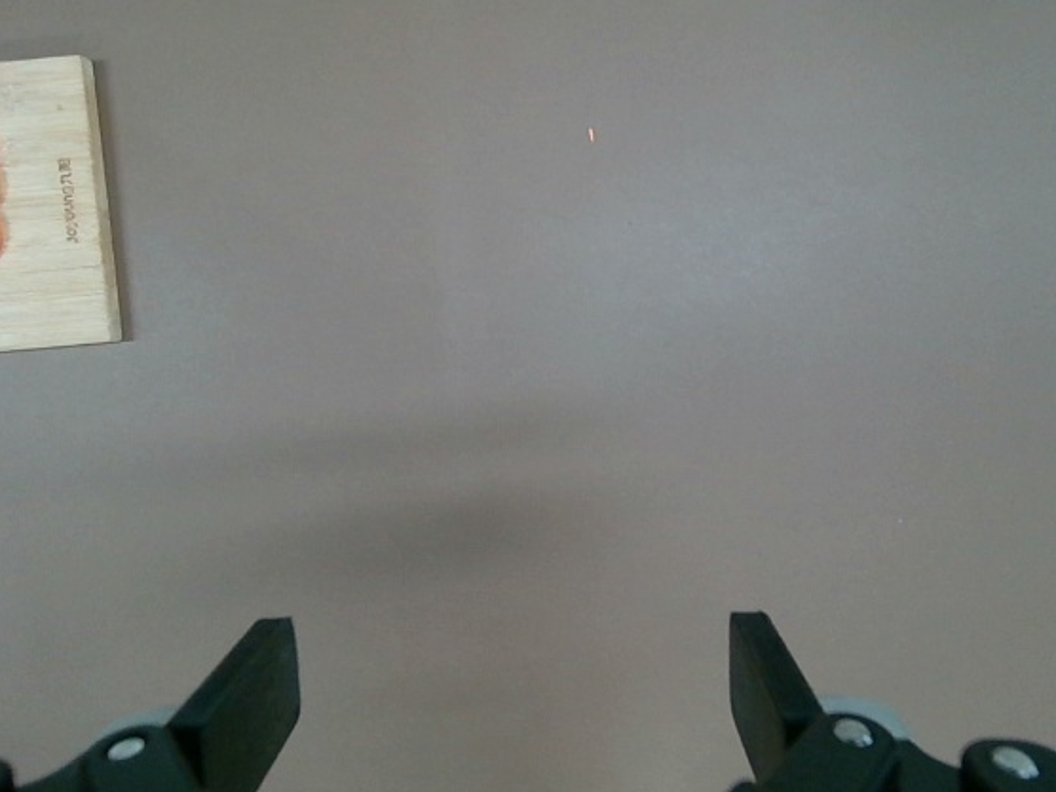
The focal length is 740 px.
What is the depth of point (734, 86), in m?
0.600
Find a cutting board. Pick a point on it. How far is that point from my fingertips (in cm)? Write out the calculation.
Where the fingertips would meet: at (514, 627), depth ≈ 16.4 cm
Cutting board: at (33, 257), depth ≈ 60.7 cm
Forward = object depth - fingertip depth = 60.7 - 16.4 = 44.3 cm
Right of the fingertips ≈ -43.1 cm
Down from the fingertips ≈ -14.5 cm
Straight-line distance = √(forward² + right² + down²) = √(44.3² + (-43.1)² + (-14.5)²) = 63.5 cm
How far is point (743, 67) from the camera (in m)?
0.599
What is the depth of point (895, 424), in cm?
61.1
